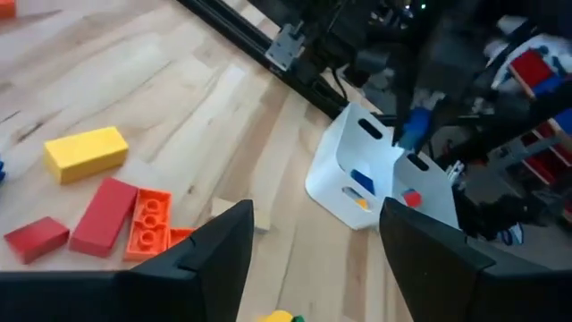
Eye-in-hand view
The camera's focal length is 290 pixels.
The off-center distance of the wooden block @ (88,152) from the gripper centerline is nineteen centimetres to the left.
The distance separating the red block @ (110,208) from the fingertips is twenty-two centimetres.
The wooden block @ (88,152) lies ahead of the gripper tips, along the gripper axis, by fifteen centimetres.
